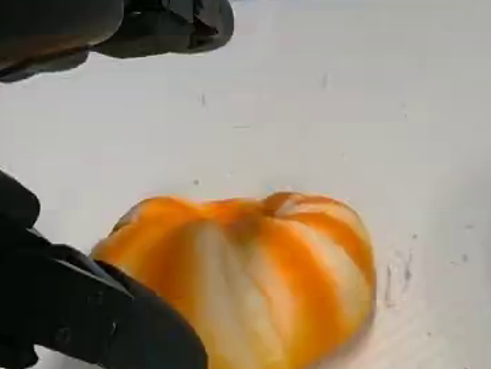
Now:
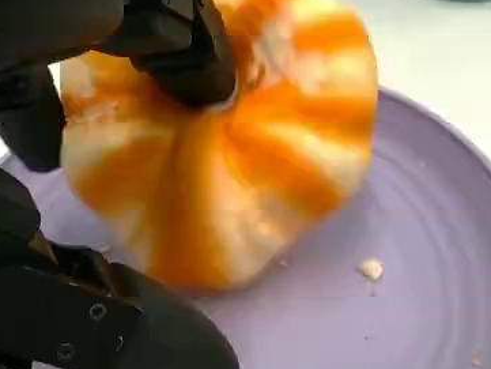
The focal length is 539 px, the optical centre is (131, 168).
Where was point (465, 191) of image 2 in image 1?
out of view
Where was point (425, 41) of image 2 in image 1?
out of view
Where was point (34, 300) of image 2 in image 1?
on the gripper
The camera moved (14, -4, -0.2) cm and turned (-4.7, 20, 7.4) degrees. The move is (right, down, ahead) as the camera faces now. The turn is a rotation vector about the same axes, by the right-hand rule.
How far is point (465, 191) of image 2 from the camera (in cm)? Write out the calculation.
Same point in image 1: out of view, so can't triangulate
Depth by eye ≈ 18.7 cm
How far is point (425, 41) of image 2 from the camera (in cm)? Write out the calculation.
Same point in image 1: out of view, so can't triangulate
Depth by eye ≈ 28.6 cm
